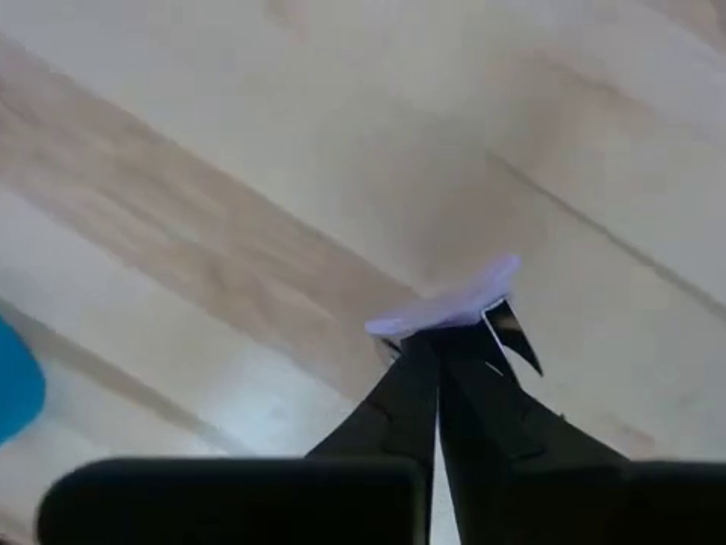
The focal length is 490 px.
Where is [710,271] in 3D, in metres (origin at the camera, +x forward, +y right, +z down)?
(0.120, 0.088, 0.000)

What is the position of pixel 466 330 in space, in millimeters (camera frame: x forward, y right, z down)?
(100, 21, 12)

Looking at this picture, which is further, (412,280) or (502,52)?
(412,280)

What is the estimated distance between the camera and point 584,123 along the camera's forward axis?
0.11m

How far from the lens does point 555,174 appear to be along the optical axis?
0.393ft

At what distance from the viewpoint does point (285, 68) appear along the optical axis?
0.13 meters

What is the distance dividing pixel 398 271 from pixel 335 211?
0.081ft

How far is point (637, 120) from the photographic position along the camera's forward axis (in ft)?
0.36

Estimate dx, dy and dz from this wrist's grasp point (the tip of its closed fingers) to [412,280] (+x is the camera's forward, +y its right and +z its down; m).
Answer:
(0.033, -0.002, -0.017)

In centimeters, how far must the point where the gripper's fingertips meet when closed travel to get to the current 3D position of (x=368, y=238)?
4.5

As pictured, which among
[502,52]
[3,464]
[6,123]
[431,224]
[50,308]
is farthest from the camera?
[3,464]

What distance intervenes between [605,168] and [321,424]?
12.1 cm

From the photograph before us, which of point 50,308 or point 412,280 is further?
point 50,308

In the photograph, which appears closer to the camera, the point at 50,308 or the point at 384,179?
the point at 384,179

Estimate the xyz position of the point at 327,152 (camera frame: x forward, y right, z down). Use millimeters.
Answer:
(132, -9, -32)

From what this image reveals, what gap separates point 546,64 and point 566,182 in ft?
0.09

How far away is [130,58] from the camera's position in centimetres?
13.5

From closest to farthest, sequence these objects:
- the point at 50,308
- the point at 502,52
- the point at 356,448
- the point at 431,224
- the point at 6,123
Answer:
the point at 356,448 → the point at 502,52 → the point at 431,224 → the point at 6,123 → the point at 50,308

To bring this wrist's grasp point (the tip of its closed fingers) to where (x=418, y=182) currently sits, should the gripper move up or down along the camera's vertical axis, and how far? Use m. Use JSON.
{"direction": "up", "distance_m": 0.043}

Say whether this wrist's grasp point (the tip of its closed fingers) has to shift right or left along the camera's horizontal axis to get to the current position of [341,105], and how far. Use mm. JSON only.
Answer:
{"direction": "left", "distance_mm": 22}

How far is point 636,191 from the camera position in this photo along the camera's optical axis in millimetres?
117

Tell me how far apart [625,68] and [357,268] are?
0.08 metres

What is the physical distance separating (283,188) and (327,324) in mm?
44

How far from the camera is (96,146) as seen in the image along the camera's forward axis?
149 mm

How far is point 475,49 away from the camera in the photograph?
11.3 cm

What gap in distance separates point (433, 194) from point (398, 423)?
76 mm

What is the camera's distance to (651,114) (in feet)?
0.36
